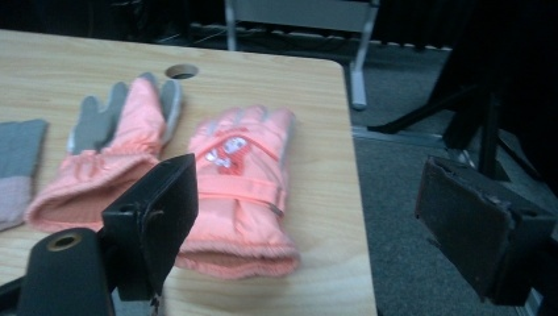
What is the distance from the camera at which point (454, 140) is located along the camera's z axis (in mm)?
1210

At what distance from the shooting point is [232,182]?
0.222 m

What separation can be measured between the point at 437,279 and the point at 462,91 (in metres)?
0.708

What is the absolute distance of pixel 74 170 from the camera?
22.6 centimetres

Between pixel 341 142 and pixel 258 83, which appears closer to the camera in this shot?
pixel 341 142

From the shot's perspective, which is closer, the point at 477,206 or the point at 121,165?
the point at 477,206

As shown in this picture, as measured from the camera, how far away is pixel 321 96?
0.406 m

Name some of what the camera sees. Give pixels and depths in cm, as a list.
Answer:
- emblem glove [240, 178]: 22.5 cm
- grey-palmed glove [124, 141]: 26.2 cm

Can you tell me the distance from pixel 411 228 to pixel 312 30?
5.117 ft

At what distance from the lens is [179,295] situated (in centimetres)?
20.7

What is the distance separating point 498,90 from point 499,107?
62mm

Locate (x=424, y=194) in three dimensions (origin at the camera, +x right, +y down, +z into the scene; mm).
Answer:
(46, 12, 91)

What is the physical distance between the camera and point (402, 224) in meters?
0.950

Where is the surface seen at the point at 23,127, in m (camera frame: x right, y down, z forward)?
(-0.284, -0.034, 0.315)

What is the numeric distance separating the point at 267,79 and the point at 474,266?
15.53 inches

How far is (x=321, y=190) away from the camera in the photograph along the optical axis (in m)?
0.284

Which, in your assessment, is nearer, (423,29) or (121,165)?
(121,165)

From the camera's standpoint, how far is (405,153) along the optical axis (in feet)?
3.946
